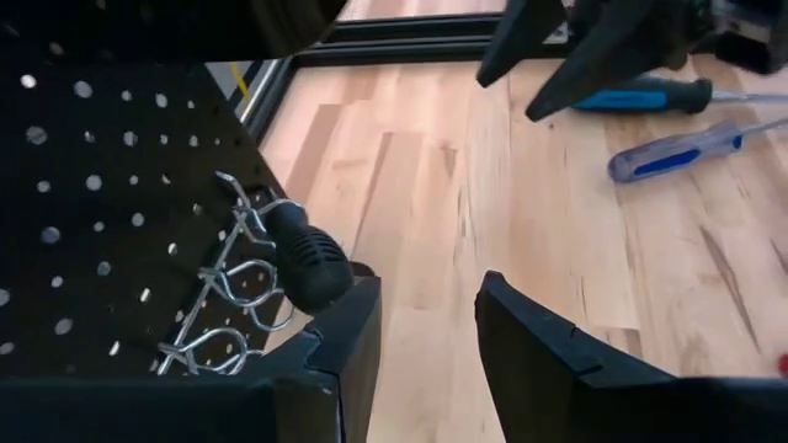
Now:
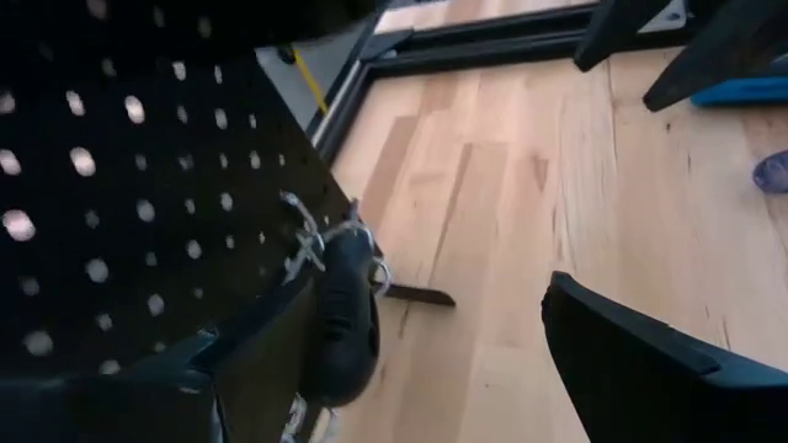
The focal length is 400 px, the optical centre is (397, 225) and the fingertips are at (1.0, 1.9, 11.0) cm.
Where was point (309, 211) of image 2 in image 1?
[243, 188]
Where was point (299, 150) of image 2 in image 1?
[235, 132]
